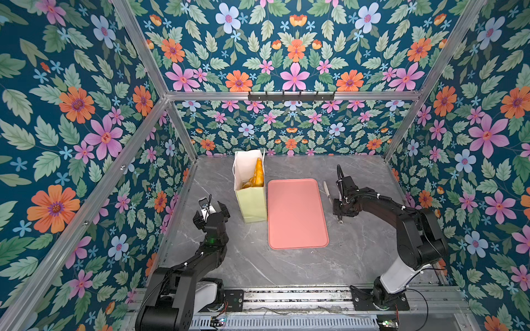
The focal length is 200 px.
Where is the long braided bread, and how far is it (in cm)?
(257, 180), 89.3 cm
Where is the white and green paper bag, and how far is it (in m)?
(252, 201), 0.834 m
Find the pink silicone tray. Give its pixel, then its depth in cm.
(296, 217), 97.2 cm
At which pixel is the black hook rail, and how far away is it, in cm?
(266, 97), 94.0 cm
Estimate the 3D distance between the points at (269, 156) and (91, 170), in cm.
82.5
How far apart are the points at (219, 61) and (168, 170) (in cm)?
57.9
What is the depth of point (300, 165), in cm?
120.2
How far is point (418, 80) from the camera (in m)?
0.902
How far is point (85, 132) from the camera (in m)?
0.589
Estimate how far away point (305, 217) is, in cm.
97.0
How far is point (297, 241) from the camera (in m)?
0.898
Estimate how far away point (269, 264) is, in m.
0.848
